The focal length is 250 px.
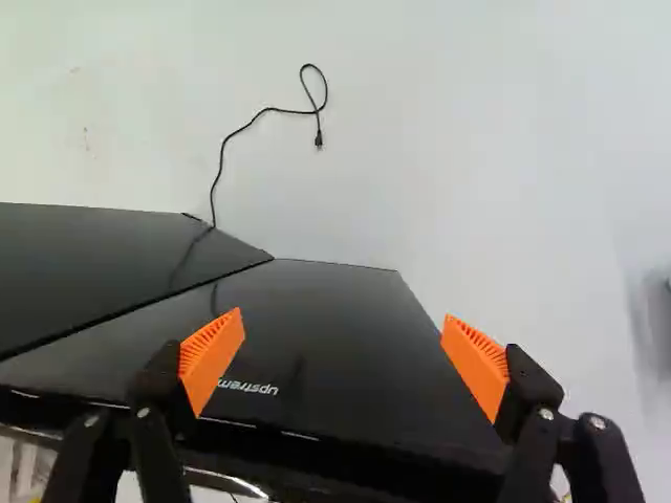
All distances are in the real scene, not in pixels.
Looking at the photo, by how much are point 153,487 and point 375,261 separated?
91.1cm

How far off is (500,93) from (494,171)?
261 millimetres

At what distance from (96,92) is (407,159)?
123.4 centimetres

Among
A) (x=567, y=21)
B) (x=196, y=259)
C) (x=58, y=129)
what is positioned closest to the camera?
(x=196, y=259)

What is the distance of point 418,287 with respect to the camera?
97.0 cm

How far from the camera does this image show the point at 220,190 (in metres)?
0.968

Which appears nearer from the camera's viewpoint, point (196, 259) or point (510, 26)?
point (196, 259)

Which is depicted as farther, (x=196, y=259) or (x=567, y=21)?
(x=567, y=21)

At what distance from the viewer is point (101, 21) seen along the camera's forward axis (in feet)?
2.998

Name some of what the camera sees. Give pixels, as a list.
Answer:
- thin black cable [271, 109]

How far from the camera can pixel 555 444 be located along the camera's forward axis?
0.092m

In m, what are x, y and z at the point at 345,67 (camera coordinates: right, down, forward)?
(0.007, -0.685, 0.876)

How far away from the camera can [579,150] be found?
2.846 feet

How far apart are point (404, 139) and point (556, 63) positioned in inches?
22.53

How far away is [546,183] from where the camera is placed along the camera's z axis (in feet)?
2.925

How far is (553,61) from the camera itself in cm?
82.9

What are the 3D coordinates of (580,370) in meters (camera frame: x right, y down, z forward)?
(0.941, 0.429, 0.976)

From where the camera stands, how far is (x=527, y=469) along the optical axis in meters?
0.083
